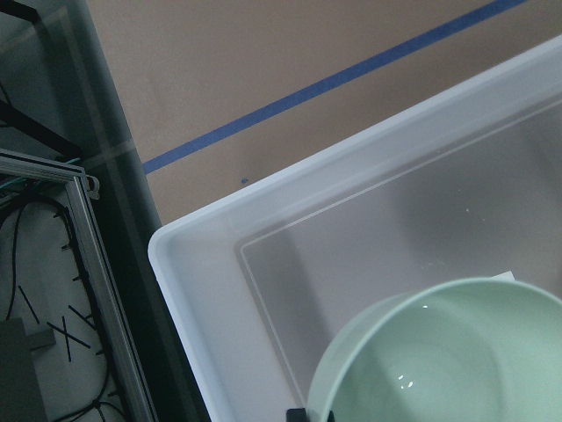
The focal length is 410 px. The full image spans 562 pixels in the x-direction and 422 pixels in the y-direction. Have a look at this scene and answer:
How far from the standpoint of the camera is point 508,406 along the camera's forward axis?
0.657ft

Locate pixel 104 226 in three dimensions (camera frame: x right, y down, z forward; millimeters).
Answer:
(-534, 39, 1230)

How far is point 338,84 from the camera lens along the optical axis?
0.302 meters

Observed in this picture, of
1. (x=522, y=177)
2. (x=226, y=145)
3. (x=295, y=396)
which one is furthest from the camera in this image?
(x=226, y=145)

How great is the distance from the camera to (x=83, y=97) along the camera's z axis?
4.218 ft

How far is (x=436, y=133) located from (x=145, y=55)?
0.241 meters

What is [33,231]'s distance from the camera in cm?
116.6

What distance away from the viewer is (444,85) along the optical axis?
28.5 cm

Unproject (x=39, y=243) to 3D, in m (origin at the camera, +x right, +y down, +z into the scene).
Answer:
(-0.689, 0.087, 1.159)

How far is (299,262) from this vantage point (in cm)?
30.1

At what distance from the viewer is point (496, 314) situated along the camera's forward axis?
19.4 centimetres

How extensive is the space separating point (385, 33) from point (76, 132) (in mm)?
1226

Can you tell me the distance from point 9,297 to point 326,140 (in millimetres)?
1223

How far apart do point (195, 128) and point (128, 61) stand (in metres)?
0.086

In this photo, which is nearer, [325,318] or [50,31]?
[325,318]

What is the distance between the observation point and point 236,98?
0.320 m

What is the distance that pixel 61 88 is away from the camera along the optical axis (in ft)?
4.292

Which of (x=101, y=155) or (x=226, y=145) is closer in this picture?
(x=226, y=145)

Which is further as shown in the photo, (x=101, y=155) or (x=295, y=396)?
(x=101, y=155)

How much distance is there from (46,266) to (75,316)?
0.547 ft

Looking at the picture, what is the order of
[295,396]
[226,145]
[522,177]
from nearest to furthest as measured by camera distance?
[522,177]
[295,396]
[226,145]

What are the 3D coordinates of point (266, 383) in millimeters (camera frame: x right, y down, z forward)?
(-11, 125, 301)

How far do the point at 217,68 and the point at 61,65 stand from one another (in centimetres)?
124.1
